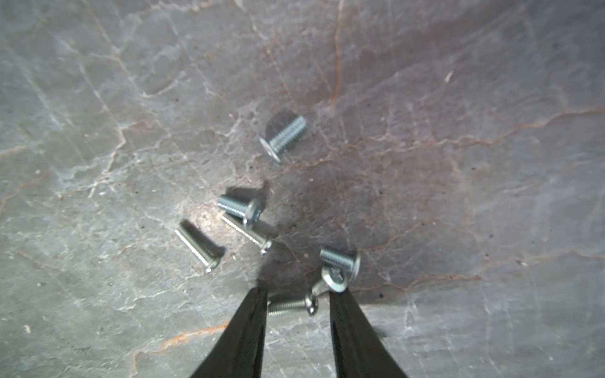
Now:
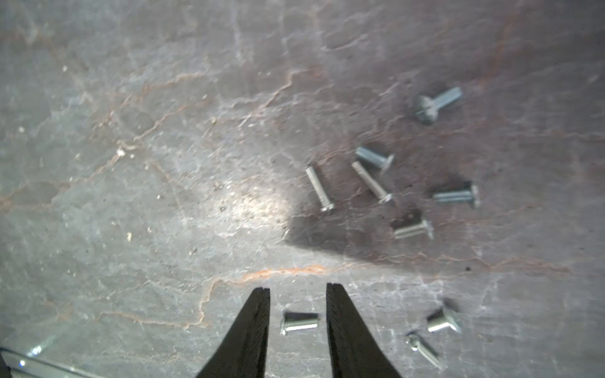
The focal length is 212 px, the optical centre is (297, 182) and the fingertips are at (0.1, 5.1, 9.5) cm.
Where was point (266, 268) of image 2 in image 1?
[181, 333]
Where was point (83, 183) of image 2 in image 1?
out of view
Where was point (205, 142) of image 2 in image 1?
[61, 219]
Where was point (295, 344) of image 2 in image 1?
out of view
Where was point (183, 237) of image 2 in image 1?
[83, 318]
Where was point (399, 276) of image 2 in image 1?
[316, 315]
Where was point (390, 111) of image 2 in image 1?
[244, 151]
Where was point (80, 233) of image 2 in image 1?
out of view
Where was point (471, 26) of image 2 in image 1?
[297, 41]
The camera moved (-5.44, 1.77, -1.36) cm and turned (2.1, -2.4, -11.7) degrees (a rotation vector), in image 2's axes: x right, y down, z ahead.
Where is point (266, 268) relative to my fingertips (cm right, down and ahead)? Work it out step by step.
Match in image 1: (181, 333)
Lens distortion: small
Corrected for the turn = (181, 333) rotated by (-2.1, 2.4, 11.7) degrees = (161, 315)
Disparity in x = 161 - 266 = -105 px
Pixels from centre = 161 - 297 = -136 px
Depth = (focal length * move right - pixels from centre * move ahead) / disparity = (212 * (-5.44) - (-136) * (-1.36)) / (-105) = (-1153.28 - 184.96) / (-105) = -1338.24 / (-105) = 12.7 cm
Right of the camera ~ -1.9 cm
Down from the camera ~ 4.9 cm
Offset = (right, down, depth) - fingertips = (-1.9, 4.9, 12.7) - (0.1, 5.1, 9.5) = (-2.0, -0.2, 3.2) cm
Would the fingertips close on that exact spot? no
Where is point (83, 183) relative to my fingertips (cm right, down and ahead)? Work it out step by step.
Match in image 1: out of view, so can't triangulate
Depth by eye ~ 13.7 cm
Right of the camera = (x - centre x) * depth / focal length = (83 - 297) * 13.7 / 212 = -13.8 cm
Down from the camera = (y - centre y) * depth / focal length = (183 - 182) * 13.7 / 212 = 0.1 cm
Offset = (right, down, depth) - fingertips = (-13.8, 0.1, 13.7) - (0.1, 5.1, 9.5) = (-13.9, -5.0, 4.2) cm
Would the fingertips close on that exact spot? no
